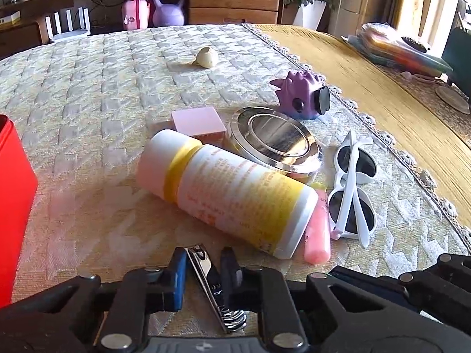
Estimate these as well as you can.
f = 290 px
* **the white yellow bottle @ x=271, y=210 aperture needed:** 1.7 inches
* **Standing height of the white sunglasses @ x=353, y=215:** 1.0 inches
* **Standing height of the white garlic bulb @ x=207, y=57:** 1.0 inches
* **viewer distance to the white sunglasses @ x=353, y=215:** 7.2 inches
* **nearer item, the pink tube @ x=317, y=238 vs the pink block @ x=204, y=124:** the pink tube
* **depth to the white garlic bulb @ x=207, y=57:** 13.8 inches
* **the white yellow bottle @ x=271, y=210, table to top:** 1.8 inches
